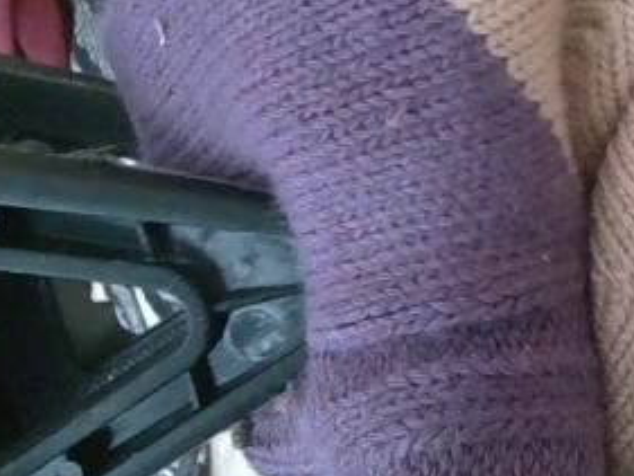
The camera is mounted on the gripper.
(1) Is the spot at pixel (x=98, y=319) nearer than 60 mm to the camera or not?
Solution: No.
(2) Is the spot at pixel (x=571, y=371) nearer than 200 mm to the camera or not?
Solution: Yes.
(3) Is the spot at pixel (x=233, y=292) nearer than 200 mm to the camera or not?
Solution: Yes.
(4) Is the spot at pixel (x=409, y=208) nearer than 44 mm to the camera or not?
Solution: No.
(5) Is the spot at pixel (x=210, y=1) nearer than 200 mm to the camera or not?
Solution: Yes.
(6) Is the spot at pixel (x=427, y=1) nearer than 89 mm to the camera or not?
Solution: Yes.
